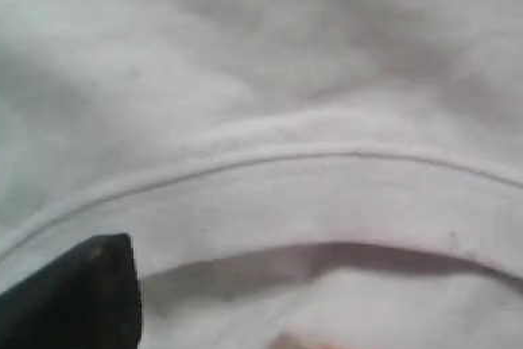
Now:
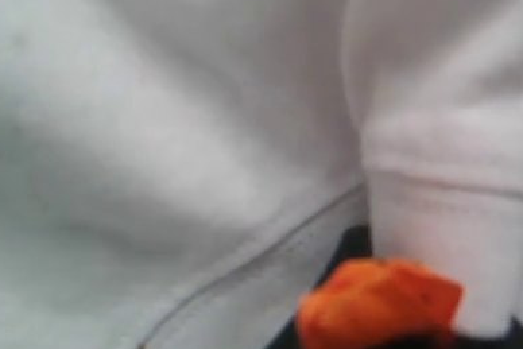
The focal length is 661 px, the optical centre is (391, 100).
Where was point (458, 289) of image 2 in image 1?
moved
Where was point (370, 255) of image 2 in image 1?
on the gripper
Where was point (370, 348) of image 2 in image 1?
on the gripper
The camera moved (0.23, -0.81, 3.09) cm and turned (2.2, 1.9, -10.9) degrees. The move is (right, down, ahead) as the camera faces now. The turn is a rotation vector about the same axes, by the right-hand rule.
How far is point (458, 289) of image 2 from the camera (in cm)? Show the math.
Same point in image 1: it moved, so can't triangulate
Depth ≈ 9.1 cm
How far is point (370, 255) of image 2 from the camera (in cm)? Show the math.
Same point in image 1: it moves with the camera, so can't triangulate
Depth ≈ 10.3 cm
